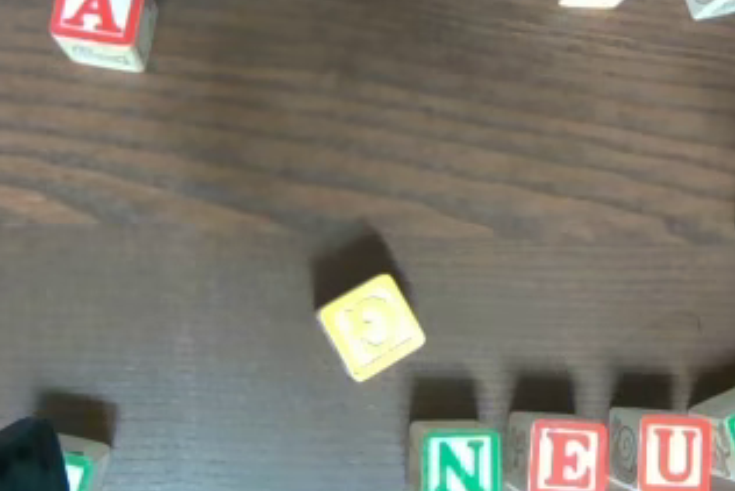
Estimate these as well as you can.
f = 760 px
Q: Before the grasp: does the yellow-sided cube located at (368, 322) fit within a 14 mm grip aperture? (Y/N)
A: N
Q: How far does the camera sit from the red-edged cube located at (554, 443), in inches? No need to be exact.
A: 11 in
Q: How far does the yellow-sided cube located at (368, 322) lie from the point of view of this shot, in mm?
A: 279 mm
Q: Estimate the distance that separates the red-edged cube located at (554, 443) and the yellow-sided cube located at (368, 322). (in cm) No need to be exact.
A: 8 cm
